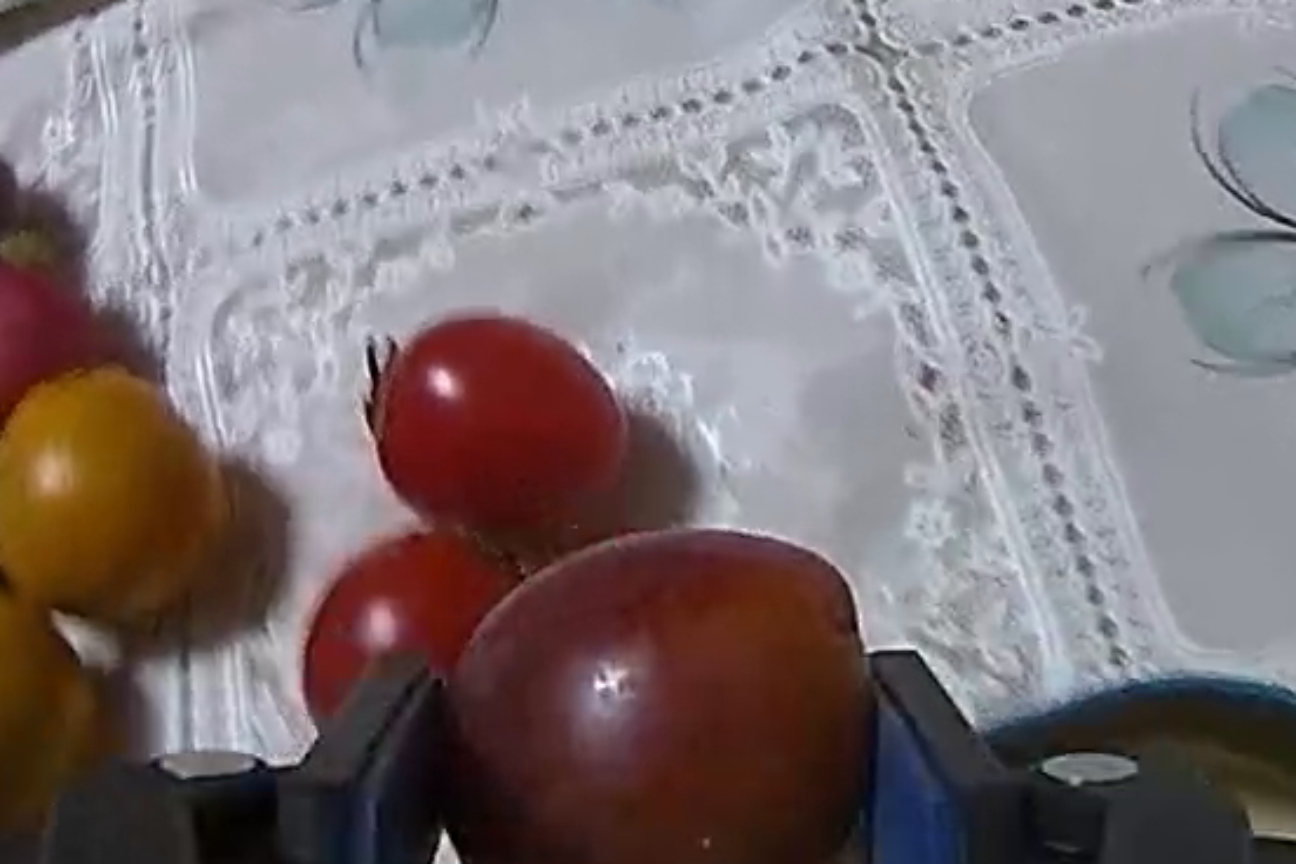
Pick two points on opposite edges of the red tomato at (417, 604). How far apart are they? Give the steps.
True span ≈ 3.0 cm
Edges: (304, 652), (506, 568)
Span in the image = √((506 - 304)² + (652 - 568)²) = 219 px
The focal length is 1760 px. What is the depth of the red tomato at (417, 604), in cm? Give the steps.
Depth = focal length × true span / span in the image = 1760 × 3.0 / 219 = 24.1 cm
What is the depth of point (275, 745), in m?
0.244
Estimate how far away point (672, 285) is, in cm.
27.9
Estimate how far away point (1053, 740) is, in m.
0.205
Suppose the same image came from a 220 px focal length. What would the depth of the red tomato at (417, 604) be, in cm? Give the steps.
Depth = focal length × true span / span in the image = 220 × 3.0 / 219 = 3.0 cm
